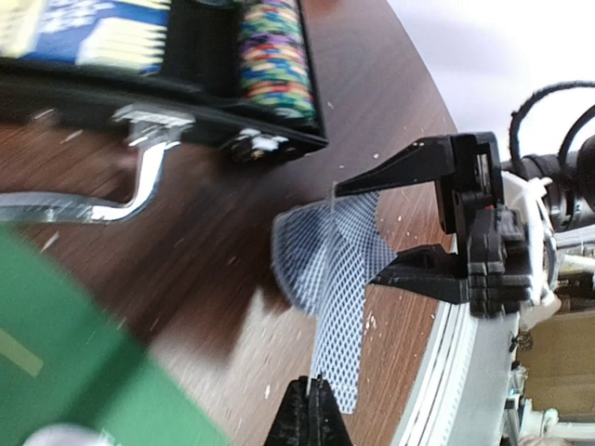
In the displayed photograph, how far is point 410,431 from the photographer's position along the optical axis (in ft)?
0.830

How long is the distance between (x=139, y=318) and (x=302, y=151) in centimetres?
12.7

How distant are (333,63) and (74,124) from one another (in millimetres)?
234

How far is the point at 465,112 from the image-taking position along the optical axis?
552 mm

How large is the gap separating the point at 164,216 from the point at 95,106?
0.060m

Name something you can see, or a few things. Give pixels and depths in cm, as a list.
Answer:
- blue-lattice card (339, 344): 13.1 cm

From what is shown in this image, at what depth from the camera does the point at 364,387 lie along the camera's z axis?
8.50 inches

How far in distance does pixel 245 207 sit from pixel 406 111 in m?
0.294

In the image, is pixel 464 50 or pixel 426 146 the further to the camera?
pixel 464 50

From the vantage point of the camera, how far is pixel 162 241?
0.133 metres

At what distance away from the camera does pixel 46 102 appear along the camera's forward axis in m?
0.080

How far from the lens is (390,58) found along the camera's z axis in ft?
1.239

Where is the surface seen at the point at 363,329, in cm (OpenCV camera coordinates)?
(4.3, 7.3, 22.6)

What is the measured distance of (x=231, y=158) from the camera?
0.551 feet

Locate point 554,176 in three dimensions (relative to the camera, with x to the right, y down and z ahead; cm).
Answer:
(15.7, -3.5, 15.3)

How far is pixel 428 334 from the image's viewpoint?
1.002 ft

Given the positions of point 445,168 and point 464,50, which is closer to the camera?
point 445,168

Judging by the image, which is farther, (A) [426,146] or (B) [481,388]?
(B) [481,388]
